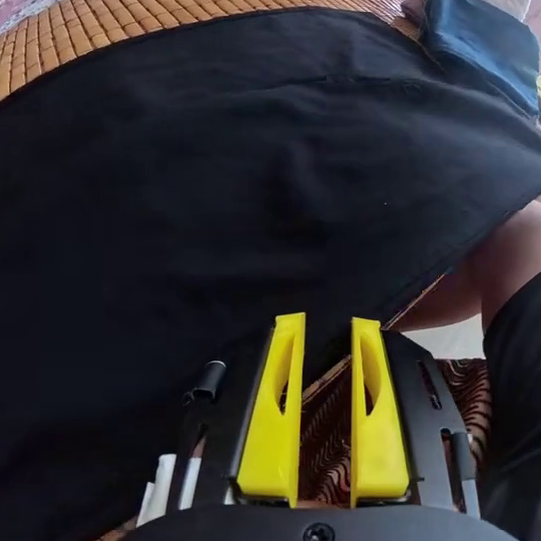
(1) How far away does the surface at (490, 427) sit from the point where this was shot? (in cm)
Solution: Looks like 20.7 centimeters.
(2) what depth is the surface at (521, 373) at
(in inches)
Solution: I'd estimate 7.7 inches.
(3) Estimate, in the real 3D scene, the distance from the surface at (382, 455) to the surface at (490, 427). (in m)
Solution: It comes to 0.281 meters.
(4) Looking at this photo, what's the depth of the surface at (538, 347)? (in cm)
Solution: 19.2 centimeters.
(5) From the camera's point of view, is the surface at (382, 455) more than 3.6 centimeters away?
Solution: yes
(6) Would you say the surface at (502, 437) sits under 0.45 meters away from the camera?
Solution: yes
